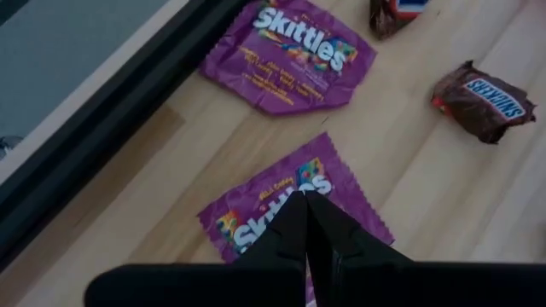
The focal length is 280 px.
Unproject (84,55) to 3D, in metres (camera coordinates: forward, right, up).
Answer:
(0.155, -0.109, 0.057)

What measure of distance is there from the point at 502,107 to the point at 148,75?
0.601 feet

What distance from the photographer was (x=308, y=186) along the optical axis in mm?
148

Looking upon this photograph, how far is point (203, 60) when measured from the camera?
0.154 m

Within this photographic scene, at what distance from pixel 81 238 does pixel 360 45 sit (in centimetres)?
18.7

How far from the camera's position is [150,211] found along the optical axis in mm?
145

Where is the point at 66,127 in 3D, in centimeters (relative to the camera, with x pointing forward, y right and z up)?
(12.9, -9.8, 1.3)

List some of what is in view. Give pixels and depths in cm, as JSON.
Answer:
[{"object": "purple packet", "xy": [271, 189], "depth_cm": 14.6}, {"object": "small brown bar", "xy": [483, 97], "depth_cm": 14.8}]

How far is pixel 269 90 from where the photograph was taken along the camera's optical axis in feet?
0.504

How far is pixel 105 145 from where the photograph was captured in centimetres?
13.6

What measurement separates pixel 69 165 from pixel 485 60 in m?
0.244

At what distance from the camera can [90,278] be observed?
0.453 ft

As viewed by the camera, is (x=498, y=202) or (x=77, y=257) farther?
(x=498, y=202)

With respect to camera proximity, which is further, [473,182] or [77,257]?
[473,182]

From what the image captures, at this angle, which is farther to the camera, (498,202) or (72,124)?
(498,202)

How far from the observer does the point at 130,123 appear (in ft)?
0.463

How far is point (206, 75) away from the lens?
0.155 m

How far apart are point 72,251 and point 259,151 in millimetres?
108
